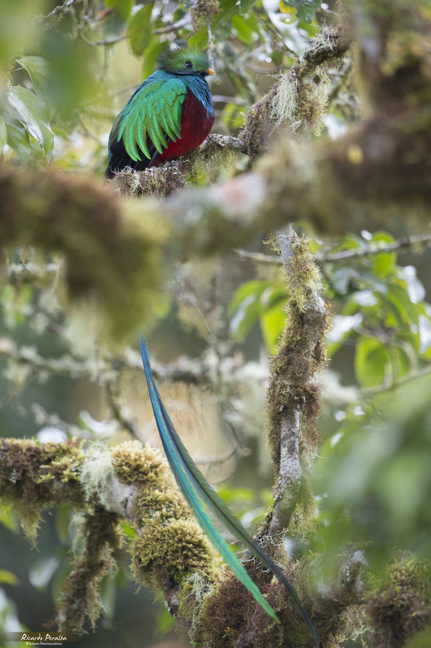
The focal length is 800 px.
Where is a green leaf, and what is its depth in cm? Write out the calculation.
Position in the image: (33, 115)
Edge pixels: (15, 86), (52, 147)
Apparent size = √((52 - 15)² + (147 - 86)²) = 71 px
Real size ≈ 9.6 cm
Distance = focal length · real size / apparent size = 800 · 9.6 / 71 = 108.2 cm
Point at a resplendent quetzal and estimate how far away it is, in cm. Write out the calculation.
Position in the image: (163, 113)
Edge pixels: (111, 177), (207, 55)
Apparent size = √((207 - 111)² + (177 - 55)²) = 155 px
Real size ≈ 26.2 cm
Distance = focal length · real size / apparent size = 800 · 26.2 / 155 = 135.2 cm
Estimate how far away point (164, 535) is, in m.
1.109
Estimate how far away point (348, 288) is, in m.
1.561
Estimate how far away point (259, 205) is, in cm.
74.2
